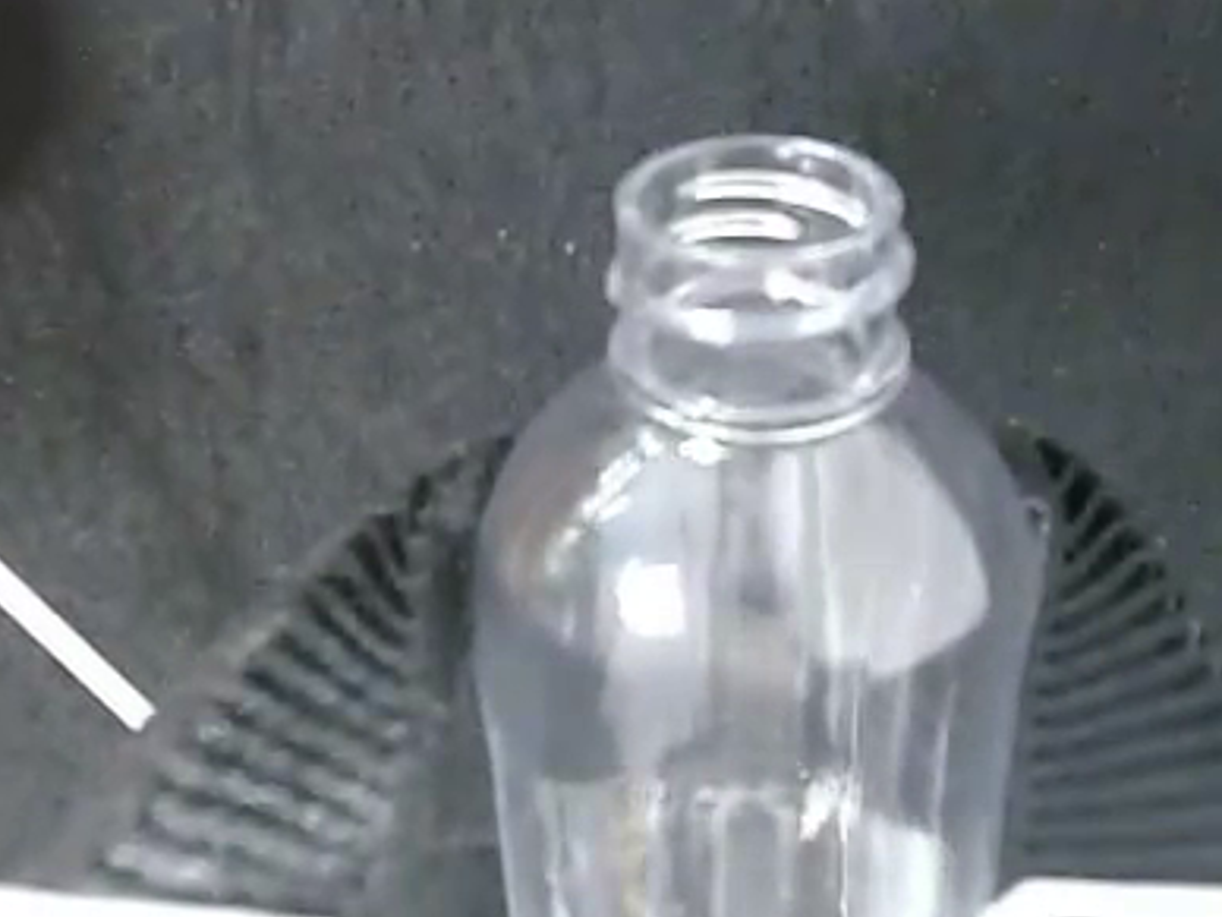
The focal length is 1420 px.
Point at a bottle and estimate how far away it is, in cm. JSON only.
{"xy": [757, 578], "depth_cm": 10.4}
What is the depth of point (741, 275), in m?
0.104
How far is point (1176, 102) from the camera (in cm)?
17.4
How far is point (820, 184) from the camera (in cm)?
11.3
